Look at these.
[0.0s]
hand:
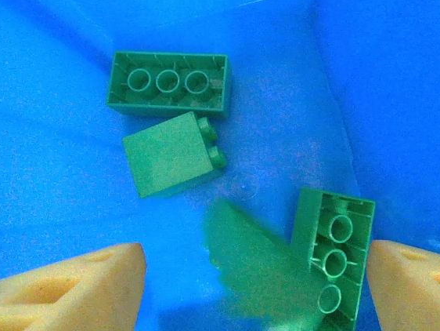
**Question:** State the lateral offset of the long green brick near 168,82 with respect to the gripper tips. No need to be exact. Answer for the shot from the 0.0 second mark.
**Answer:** left 48 mm

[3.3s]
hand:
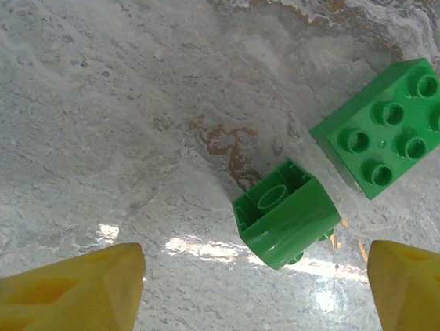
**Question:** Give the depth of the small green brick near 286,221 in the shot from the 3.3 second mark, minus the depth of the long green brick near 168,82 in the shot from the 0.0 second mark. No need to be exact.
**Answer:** -71 mm

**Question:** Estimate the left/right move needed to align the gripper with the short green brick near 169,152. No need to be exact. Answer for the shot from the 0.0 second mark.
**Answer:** left 41 mm

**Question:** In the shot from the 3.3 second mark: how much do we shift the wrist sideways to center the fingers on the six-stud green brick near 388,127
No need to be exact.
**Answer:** right 50 mm

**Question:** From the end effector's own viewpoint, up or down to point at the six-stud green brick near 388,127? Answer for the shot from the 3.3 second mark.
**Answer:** up

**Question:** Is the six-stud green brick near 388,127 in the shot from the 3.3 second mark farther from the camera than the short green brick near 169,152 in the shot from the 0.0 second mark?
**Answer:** nope

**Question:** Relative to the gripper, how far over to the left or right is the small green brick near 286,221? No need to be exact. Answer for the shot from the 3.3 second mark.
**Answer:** right 10 mm

